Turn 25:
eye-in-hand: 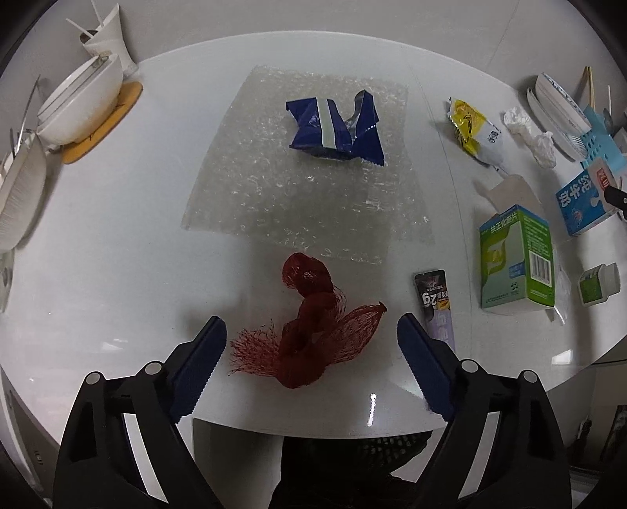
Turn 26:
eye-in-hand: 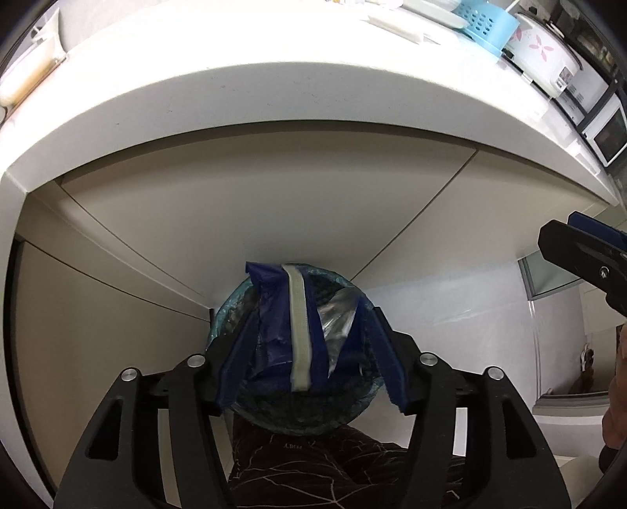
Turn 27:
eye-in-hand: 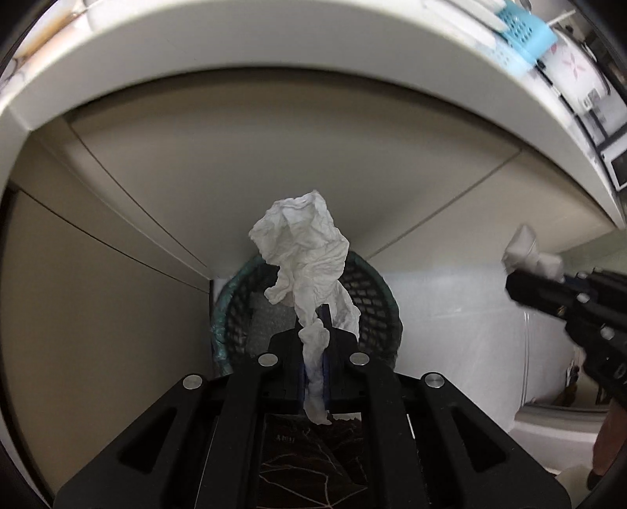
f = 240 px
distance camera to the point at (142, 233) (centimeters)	30.0
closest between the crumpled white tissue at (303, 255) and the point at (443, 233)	crumpled white tissue at (303, 255)
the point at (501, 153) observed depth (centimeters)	16.4
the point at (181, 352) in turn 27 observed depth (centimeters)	43.4
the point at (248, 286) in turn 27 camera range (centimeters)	37.2
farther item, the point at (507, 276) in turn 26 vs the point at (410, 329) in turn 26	point at (507, 276) in turn 26
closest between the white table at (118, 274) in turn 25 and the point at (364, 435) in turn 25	point at (364, 435) in turn 25
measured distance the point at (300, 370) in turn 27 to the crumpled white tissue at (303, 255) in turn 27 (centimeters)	4.9
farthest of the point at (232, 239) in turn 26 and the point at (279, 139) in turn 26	point at (232, 239) in turn 26
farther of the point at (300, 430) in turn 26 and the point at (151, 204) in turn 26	point at (300, 430) in turn 26
